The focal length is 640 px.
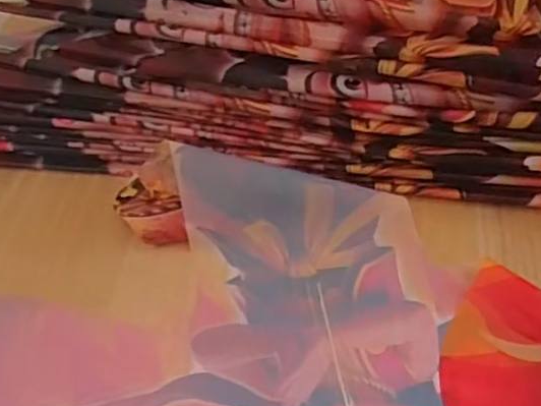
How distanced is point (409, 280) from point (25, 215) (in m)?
0.346

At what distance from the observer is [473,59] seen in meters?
0.549

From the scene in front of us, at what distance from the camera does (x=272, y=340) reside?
1.664ft

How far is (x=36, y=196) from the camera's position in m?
0.611

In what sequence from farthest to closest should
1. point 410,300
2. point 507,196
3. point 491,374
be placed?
point 507,196 → point 410,300 → point 491,374

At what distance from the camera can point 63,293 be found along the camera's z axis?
53.7 cm

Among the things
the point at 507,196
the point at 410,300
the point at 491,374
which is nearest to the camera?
the point at 491,374

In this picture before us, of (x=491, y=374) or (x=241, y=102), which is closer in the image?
(x=491, y=374)

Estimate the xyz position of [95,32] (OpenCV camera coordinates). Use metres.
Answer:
(-0.175, -0.172, 0.657)

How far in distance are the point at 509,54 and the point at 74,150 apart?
0.405m

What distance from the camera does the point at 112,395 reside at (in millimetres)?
487

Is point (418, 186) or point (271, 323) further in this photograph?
point (418, 186)

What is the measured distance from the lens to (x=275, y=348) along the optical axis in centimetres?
50.2

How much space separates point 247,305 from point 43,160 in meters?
0.253

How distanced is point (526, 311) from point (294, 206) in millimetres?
210

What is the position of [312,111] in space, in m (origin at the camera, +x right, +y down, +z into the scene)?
(0.039, -0.084, 0.590)

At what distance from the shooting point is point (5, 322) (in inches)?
20.69

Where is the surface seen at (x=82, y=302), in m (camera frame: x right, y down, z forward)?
(-0.150, 0.080, 0.531)

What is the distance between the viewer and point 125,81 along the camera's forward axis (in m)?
0.616

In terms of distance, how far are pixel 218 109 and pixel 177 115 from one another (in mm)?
40

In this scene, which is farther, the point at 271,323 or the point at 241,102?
the point at 241,102

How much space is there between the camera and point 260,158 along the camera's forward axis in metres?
0.604

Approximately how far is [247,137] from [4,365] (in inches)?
10.84
